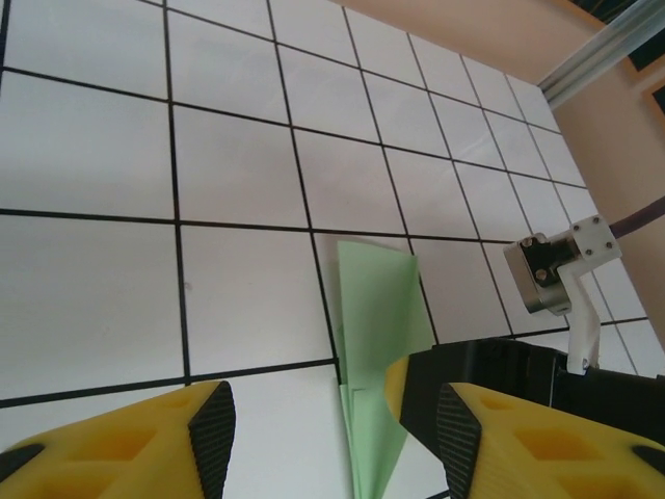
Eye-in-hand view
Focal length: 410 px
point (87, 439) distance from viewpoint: 66 millimeters
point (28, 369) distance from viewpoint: 198 millimeters
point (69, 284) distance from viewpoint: 222 millimeters
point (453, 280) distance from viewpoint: 379 millimeters
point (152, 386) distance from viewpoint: 222 millimeters
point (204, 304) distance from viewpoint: 254 millimeters
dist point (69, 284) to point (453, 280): 301 millimeters
